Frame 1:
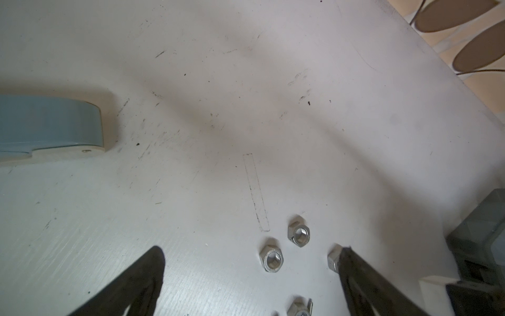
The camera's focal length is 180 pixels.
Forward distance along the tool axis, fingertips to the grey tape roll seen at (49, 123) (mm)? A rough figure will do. 64 millimetres
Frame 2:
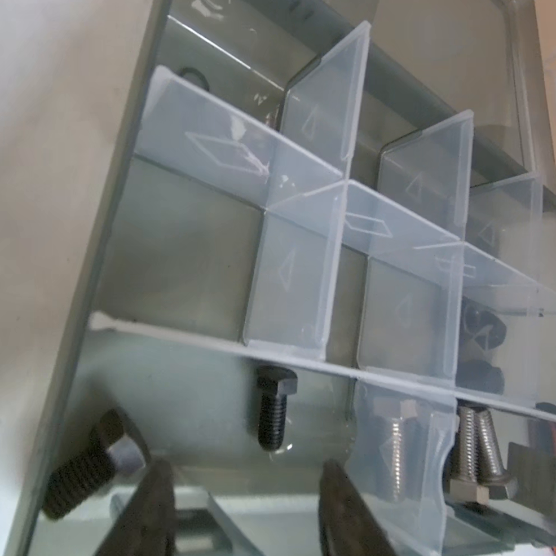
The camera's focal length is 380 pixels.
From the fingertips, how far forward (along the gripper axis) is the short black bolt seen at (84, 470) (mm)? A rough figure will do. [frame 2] 22 millimetres
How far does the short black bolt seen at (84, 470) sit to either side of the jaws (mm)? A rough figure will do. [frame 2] 54 millimetres to the left
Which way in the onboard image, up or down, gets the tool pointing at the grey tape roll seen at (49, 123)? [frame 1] up
